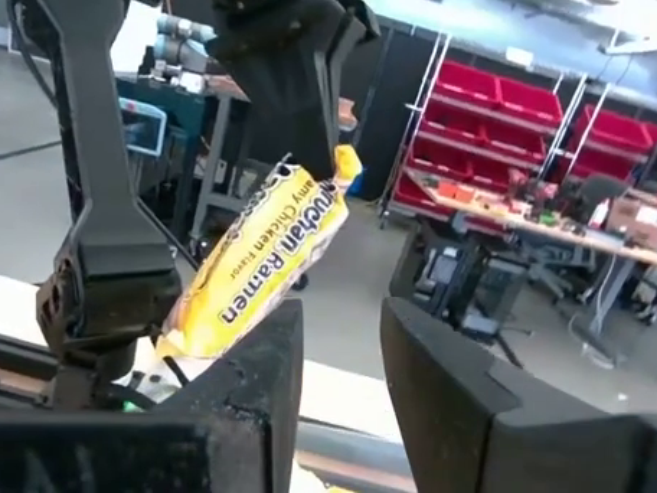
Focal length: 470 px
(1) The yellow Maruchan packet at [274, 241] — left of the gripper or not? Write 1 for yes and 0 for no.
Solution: 1
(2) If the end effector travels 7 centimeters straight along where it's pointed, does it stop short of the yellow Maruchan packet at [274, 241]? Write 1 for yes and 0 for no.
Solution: 1
